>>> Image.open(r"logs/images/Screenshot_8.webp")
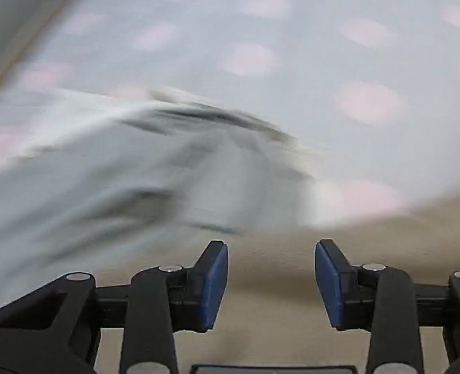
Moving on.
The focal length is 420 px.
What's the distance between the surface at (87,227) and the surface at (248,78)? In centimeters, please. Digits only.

33.1

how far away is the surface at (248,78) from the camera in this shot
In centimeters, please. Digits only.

53.4

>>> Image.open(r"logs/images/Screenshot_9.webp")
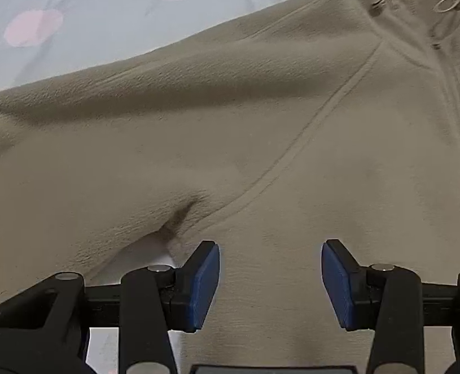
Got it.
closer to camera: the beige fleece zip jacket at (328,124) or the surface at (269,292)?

surface at (269,292)

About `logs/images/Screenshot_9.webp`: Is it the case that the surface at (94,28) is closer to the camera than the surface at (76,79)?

no

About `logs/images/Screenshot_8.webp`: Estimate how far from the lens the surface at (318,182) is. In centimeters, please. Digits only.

41.8

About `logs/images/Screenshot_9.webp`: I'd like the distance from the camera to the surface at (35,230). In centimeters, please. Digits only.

27.0

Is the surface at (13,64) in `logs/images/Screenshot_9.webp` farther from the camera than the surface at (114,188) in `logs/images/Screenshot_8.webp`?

yes

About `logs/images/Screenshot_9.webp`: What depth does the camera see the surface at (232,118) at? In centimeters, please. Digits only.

33.9

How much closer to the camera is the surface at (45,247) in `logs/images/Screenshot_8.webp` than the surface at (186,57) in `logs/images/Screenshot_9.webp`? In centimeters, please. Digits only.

7.2

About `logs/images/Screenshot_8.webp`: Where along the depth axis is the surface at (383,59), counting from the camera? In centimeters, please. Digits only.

52.2

